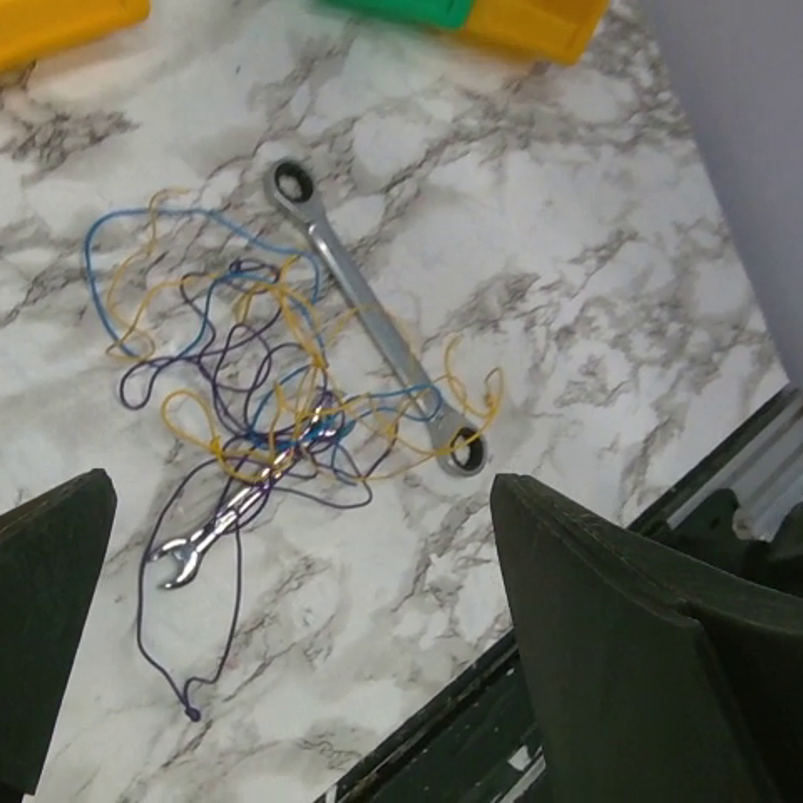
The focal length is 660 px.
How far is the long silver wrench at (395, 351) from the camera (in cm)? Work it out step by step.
Real size ≈ 23.1 cm
Edges: (274, 166), (476, 474)
Size in the image = √((476 − 274)² + (474 − 166)²) = 368 px
Distance = focal length × real size / size in the image = 660 × 23.1 / 368 = 41.4 cm
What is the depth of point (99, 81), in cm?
35.4
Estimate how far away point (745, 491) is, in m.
0.601
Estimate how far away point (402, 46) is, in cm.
47.0
